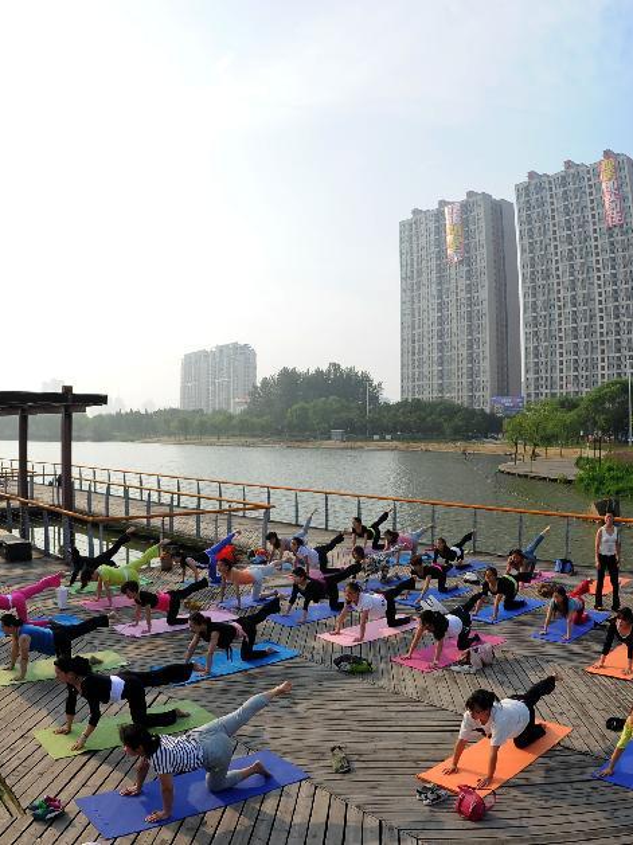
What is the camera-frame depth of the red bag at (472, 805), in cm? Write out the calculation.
Edge pixels: (472, 786), (472, 821)
Real size across the view ~ 26.0 cm
Apparent size = 821 - 786 = 35 px
Focal length ~ 680 px
Depth = focal length * real size / apparent size = 680 * 26.0 / 35 = 505.1 cm
